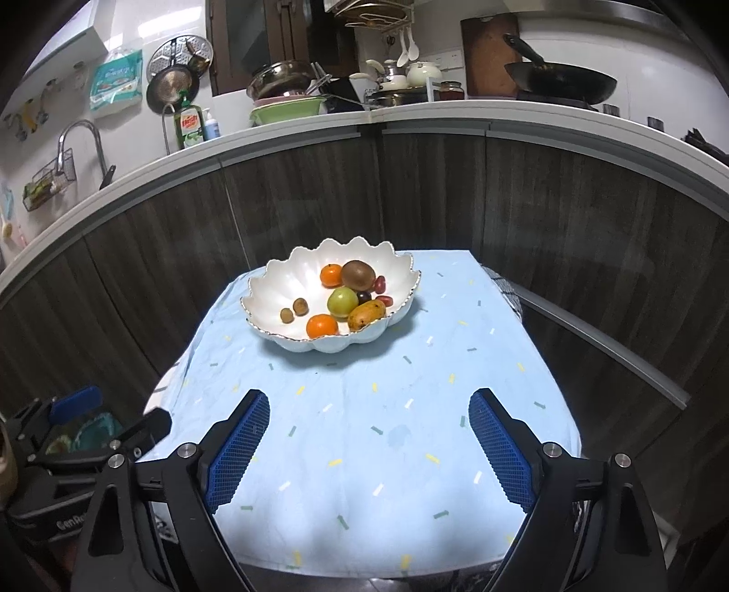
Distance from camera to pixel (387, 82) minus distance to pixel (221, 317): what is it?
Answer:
0.463 m
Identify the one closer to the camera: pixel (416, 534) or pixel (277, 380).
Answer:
Pixel (416, 534)
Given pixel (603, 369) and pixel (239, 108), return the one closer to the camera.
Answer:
Pixel (603, 369)
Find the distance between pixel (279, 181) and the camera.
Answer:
0.632 m
